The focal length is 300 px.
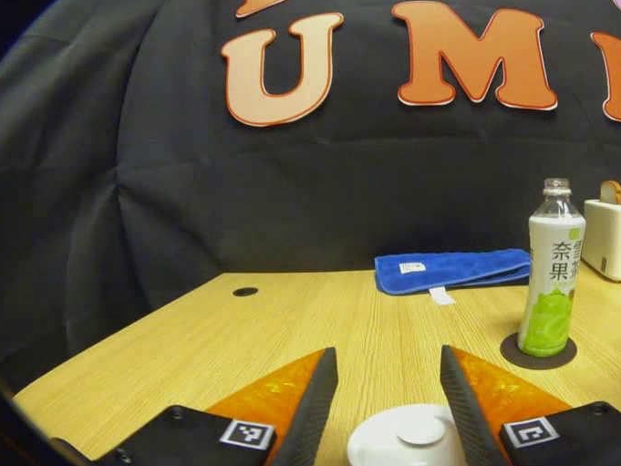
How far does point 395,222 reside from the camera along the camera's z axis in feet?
2.066

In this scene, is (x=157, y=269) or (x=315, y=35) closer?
(x=315, y=35)

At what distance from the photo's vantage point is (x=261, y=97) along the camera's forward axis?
63.7 cm

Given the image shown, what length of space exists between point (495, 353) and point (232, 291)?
21.67 inches

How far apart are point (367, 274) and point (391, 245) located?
0.098 metres

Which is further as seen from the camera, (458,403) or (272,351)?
(272,351)

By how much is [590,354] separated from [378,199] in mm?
528

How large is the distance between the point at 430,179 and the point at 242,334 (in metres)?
0.502

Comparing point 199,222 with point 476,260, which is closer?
point 476,260

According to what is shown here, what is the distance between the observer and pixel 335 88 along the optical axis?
0.576 metres

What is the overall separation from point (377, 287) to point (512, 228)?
342 mm

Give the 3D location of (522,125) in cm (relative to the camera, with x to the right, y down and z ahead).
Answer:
(43.3, -26.6, 45.6)

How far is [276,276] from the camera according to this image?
733 millimetres

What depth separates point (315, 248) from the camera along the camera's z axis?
0.710 meters

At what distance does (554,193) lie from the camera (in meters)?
0.201

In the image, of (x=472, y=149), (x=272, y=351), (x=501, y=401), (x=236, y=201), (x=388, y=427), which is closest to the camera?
(x=501, y=401)

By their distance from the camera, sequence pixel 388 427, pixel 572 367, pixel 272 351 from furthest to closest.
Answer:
pixel 272 351, pixel 572 367, pixel 388 427

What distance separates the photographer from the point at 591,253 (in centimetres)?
39.6

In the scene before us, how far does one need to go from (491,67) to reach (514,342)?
59.7 cm

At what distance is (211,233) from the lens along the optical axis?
0.773 meters

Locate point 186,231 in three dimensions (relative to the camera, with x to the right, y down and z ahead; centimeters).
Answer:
(-34.5, -0.5, 75.6)

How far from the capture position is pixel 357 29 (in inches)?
20.22

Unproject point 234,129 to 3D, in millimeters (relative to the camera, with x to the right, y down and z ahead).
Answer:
(-202, -285, 676)
